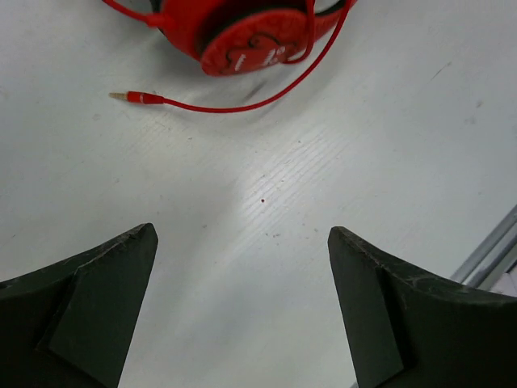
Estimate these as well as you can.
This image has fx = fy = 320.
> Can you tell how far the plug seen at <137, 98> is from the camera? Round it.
21 cm
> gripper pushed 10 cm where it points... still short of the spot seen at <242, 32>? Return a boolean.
False
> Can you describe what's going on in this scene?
A pair of dark gripper fingers is held open over a pale, mostly empty surface. Beyond them, at the top of the picture, is a rounded red object that looks like a pair of headphones, with a thin red cable ending in a gold-tipped plug. Nothing is being held between the fingers.
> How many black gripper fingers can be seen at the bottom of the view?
There are two black gripper fingers, one on the left and one on the right.
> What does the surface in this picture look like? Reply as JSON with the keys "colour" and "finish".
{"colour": "light grey", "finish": "smooth and slightly shiny"}
